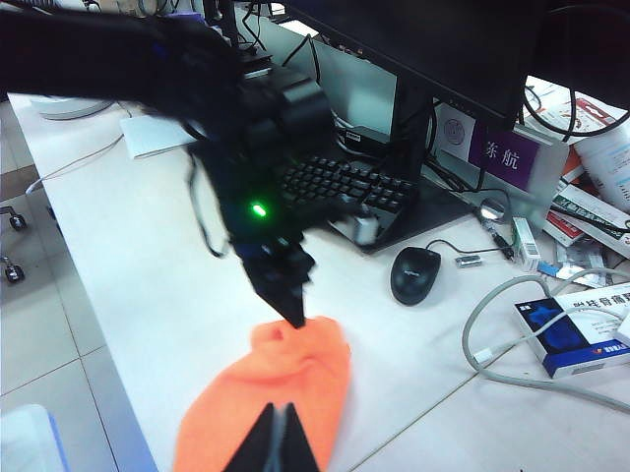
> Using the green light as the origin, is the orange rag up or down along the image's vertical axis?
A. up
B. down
B.
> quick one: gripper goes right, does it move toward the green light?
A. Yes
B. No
B.
